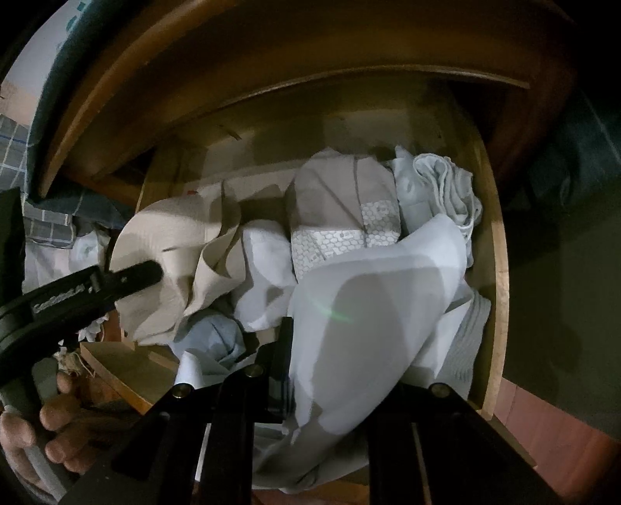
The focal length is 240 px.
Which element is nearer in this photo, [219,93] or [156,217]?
[219,93]

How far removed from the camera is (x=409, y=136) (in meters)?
0.211

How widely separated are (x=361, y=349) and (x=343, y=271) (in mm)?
33

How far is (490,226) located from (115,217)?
0.428 metres

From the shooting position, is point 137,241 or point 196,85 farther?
point 137,241

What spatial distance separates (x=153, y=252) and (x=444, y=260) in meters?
0.193

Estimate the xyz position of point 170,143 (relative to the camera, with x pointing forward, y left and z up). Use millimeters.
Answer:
(268, 197, 171)

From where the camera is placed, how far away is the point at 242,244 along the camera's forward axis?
0.632 ft

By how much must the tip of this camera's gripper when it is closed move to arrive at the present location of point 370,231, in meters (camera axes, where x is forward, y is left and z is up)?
(0.039, -0.042, 0.060)

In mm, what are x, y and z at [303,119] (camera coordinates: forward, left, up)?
(251, 7, 174)

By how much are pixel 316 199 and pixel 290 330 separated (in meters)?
0.111

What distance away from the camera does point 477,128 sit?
0.415ft

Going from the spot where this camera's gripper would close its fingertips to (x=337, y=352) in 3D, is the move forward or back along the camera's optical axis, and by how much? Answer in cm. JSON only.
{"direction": "back", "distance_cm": 4.7}

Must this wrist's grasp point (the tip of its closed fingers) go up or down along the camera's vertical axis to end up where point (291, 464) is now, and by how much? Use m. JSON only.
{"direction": "down", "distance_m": 0.042}

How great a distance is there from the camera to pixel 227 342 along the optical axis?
0.595 feet

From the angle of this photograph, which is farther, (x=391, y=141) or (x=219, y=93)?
(x=391, y=141)

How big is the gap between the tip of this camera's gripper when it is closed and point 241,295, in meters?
0.085

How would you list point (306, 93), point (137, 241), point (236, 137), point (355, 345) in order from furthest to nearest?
point (236, 137)
point (306, 93)
point (137, 241)
point (355, 345)

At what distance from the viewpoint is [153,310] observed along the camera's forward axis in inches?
6.39

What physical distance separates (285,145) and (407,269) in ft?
0.748

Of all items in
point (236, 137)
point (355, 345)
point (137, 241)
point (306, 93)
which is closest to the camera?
point (355, 345)

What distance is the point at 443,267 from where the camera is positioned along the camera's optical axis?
0.091 metres

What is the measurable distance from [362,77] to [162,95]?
0.109 m

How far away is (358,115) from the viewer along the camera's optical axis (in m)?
0.232

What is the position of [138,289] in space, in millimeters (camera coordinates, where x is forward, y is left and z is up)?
(144, 126, -18)

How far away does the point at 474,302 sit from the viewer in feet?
0.378

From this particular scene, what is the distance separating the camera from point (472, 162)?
13.4cm
